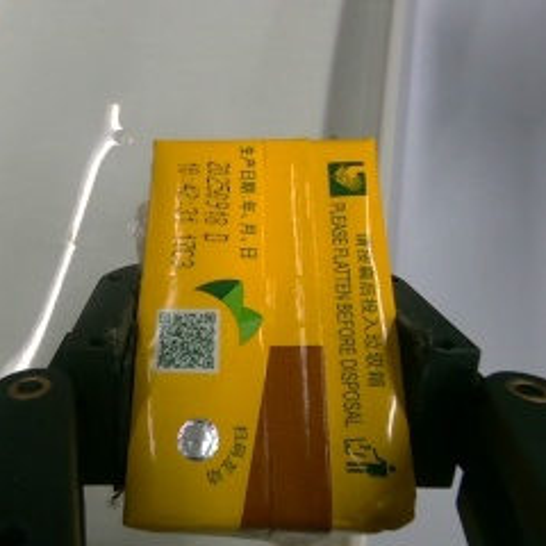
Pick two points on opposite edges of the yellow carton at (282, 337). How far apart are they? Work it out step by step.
Real size ≈ 4.1 cm
Edges: (139, 337), (394, 337)
Size in the image = 394 - 139 = 255 px
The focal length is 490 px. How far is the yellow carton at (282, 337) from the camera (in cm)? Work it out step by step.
Depth = focal length × real size / size in the image = 490 × 4.1 / 255 = 7.9 cm
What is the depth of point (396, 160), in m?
0.206
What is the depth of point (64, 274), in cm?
19.3
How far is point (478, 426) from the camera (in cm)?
7.0
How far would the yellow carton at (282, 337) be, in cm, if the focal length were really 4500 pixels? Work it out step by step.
Depth = focal length × real size / size in the image = 4500 × 4.1 / 255 = 72.4 cm
